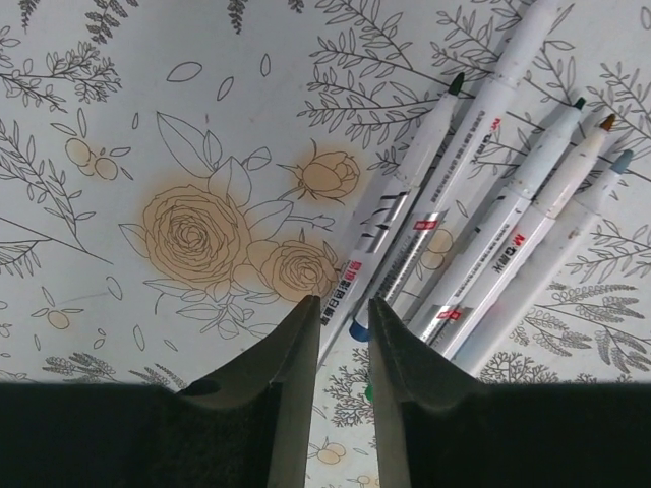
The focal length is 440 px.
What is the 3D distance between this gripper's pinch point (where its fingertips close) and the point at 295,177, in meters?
0.046

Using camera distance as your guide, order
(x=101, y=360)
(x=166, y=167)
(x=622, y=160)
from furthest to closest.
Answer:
(x=101, y=360) > (x=166, y=167) > (x=622, y=160)

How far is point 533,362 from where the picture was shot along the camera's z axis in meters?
0.170

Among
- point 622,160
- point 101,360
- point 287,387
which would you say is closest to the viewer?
point 287,387

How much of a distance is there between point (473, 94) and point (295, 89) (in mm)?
55

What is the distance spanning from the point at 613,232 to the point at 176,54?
155 millimetres

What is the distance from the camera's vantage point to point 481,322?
0.153 meters

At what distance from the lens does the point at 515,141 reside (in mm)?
135

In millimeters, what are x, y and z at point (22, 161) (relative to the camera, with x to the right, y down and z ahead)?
(-107, -29, 161)

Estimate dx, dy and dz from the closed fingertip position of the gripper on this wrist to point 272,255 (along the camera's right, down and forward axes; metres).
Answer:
(-0.026, -0.017, 0.015)

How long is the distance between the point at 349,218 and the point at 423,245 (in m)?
0.028

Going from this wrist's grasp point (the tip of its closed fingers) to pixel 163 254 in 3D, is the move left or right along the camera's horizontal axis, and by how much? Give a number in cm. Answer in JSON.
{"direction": "left", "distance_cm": 6.8}

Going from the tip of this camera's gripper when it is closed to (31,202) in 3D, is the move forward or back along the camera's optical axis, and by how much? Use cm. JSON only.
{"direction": "forward", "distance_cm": 1.9}

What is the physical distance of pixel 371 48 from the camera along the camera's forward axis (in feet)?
0.425

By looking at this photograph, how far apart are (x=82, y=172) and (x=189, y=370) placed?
0.300ft

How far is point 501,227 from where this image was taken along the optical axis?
0.139 meters

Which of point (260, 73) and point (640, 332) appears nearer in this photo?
point (260, 73)

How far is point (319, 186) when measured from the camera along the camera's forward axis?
0.493 feet

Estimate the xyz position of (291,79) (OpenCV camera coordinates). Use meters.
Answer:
(-0.010, -0.051, 0.137)

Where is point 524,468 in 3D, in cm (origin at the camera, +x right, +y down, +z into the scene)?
(1.4, 1.6, 3.0)

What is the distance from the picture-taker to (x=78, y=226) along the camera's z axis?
0.169m

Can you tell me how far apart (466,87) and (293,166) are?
0.060 metres

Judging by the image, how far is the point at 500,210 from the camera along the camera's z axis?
0.453 feet

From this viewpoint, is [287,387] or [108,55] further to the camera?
[108,55]

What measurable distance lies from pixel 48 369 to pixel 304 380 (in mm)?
165

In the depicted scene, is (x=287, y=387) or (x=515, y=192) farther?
(x=515, y=192)

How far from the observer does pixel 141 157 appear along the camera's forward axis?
0.154m
